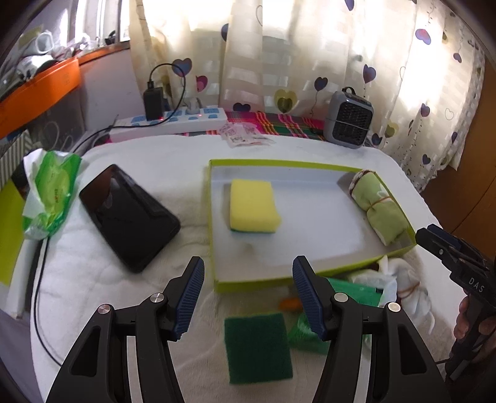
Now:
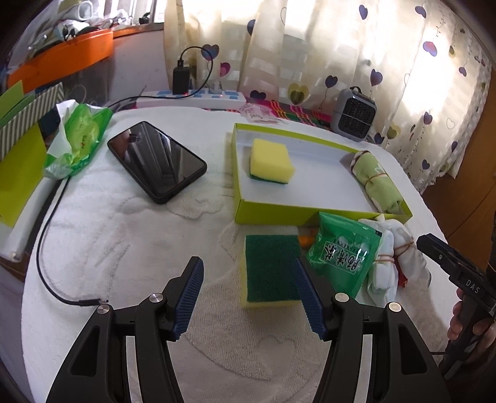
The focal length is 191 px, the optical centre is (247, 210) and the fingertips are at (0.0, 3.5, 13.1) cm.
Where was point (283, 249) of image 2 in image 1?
[265, 333]
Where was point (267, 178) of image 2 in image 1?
[251, 230]
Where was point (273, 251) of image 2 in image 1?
[255, 336]
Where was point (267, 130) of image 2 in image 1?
[248, 162]
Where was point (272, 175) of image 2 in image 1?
[255, 227]
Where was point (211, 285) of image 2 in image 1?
[196, 360]
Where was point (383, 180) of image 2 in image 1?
[387, 207]
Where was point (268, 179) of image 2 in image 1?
[252, 231]
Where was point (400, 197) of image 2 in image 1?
[407, 223]
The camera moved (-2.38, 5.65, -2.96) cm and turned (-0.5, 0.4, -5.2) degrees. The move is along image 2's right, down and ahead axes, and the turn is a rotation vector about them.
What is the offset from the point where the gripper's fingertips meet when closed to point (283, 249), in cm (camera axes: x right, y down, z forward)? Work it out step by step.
In image 1: (265, 333)
Lens distortion: too large to triangulate
Depth ≈ 14.7 cm
Right of the camera ≈ 2.9 cm
Down from the camera ≈ 3.1 cm
Offset = (right, down, depth) - fingertips = (2.9, 3.1, 14.7) - (0.0, 3.5, 13.1) = (2.9, -0.4, 1.6) cm
Between the fingers? no
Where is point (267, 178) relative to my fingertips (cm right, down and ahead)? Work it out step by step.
In image 1: (251, 230)
Lens distortion: small
Corrected for the turn = (251, 230) rotated by (0.5, -0.4, 5.2) degrees = (248, 229)
Shift in y = 229 - 178 = 51 px
Pixels from centre = 229 - 210 = 19 px
Depth = (focal length · move down - pixels from centre · move ahead) / shift = (191 · 5.65 - 19 · (-2.96)) / 51 = (1079.15 - (-56.24)) / 51 = 1135.39 / 51 = 22.3 cm
Right of the camera = (x - centre x) · depth / focal length = (267 - 247) · 22.3 / 191 = 2.3 cm
Down from the camera = (y - centre y) · depth / focal length = (178 - 210) · 22.3 / 191 = -3.7 cm
Offset = (right, down, depth) - fingertips = (2.3, -3.7, 22.3) - (0.0, 3.5, 13.1) = (2.3, -7.2, 9.2) cm
Between the fingers? no
